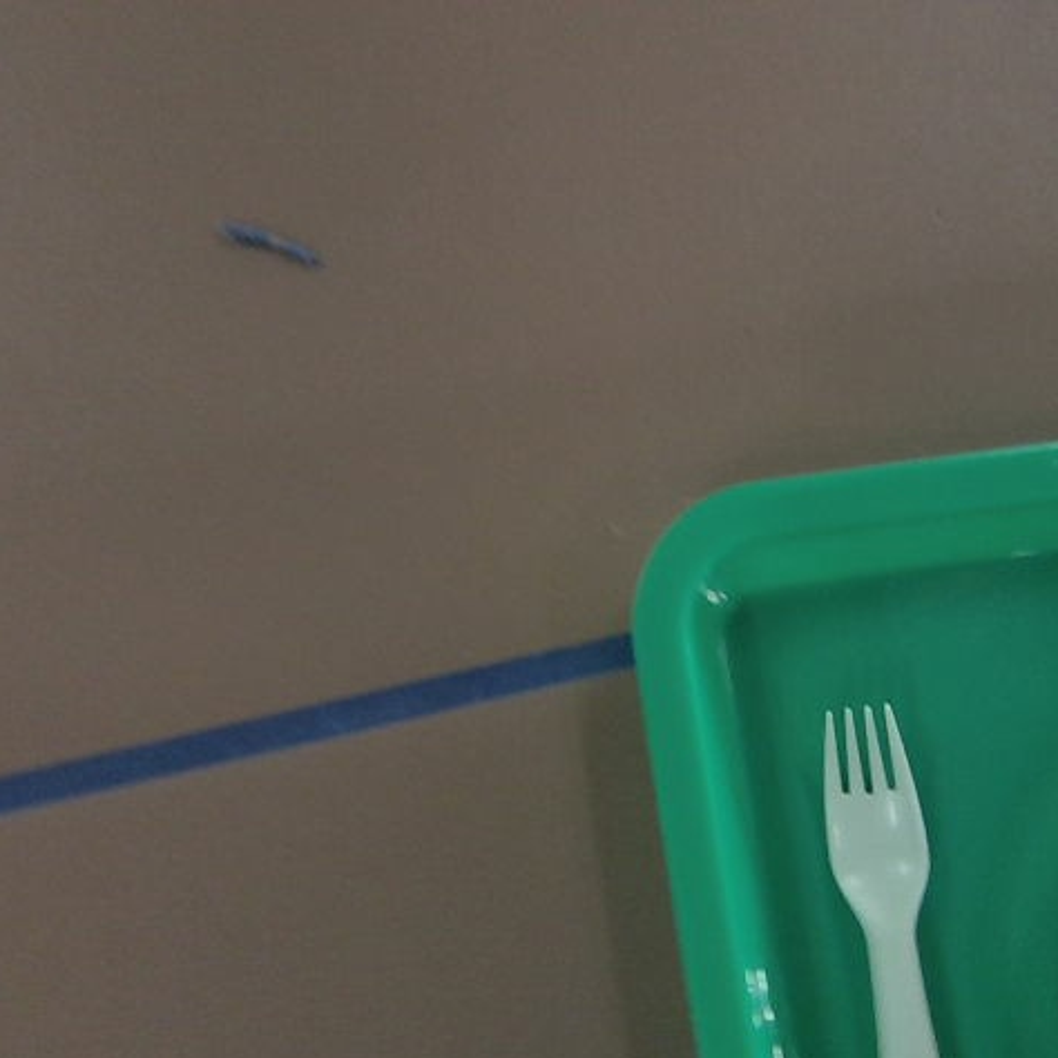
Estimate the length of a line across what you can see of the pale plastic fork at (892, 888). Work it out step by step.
True size ≈ 2.2 cm
Endpoints: (844, 896), (926, 884)
Apparent size = sqrt((926 - 844)^2 + (896 - 884)^2) = 83 px
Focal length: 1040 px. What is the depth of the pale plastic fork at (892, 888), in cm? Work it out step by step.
Depth = focal length * true size / apparent size = 1040 * 2.2 / 83 = 27.6 cm
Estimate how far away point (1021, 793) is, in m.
0.281
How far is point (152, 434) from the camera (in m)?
0.297
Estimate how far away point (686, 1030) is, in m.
0.276
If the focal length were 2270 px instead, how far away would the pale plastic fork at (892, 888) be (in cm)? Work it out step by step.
Depth = focal length * true size / apparent size = 2270 * 2.2 / 83 = 60.2 cm
